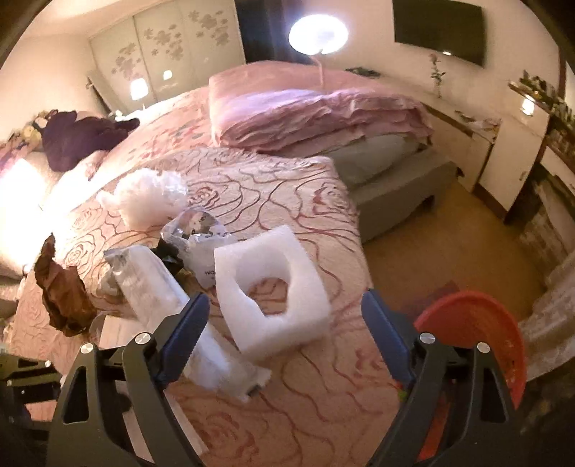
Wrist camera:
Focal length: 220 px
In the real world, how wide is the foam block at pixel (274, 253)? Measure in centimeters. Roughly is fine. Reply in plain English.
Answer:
From the image, the width of the foam block at pixel (274, 253) is estimated at 6 cm.
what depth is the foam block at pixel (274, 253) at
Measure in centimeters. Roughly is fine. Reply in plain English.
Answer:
Relative to the camera, the foam block at pixel (274, 253) sits at a depth of 15 cm.
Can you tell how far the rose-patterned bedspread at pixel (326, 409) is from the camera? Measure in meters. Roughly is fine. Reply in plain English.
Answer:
The rose-patterned bedspread at pixel (326, 409) is at a depth of 0.11 m.
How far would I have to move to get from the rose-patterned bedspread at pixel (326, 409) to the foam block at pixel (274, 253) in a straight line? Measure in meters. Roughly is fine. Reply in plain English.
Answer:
The distance from the rose-patterned bedspread at pixel (326, 409) to the foam block at pixel (274, 253) is 0.12 m.
